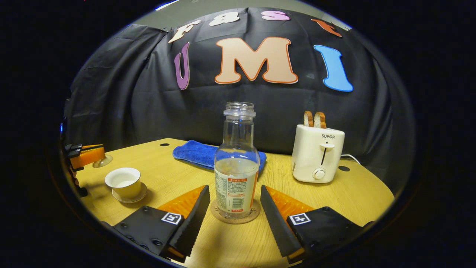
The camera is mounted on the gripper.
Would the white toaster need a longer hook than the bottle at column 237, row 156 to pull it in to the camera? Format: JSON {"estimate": "yes"}
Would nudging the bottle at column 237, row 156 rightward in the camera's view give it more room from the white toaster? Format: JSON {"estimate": "no"}
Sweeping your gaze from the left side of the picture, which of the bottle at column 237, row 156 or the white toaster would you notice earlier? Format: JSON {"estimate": "the bottle"}
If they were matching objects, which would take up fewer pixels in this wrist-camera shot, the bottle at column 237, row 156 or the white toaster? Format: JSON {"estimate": "the white toaster"}
